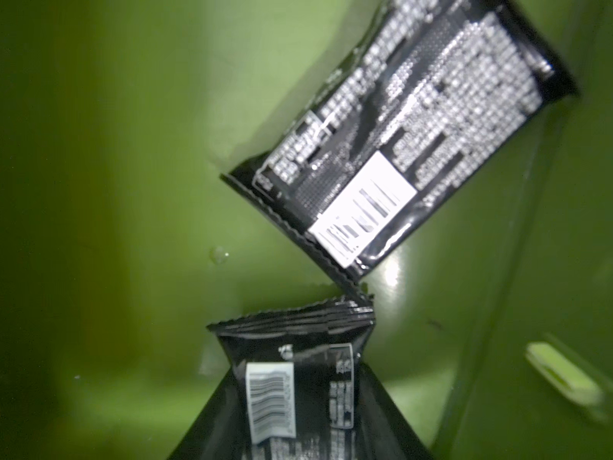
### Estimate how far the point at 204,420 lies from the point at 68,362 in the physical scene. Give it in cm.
It's about 8.1 cm.

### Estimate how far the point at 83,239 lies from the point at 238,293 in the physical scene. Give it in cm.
It's about 5.8 cm.

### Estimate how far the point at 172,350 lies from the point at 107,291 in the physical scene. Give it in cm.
It's about 3.2 cm.

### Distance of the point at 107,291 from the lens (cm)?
Approximately 9.3 cm.

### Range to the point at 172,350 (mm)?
That's 98 mm.

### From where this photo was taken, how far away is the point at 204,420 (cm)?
Roughly 6.6 cm.

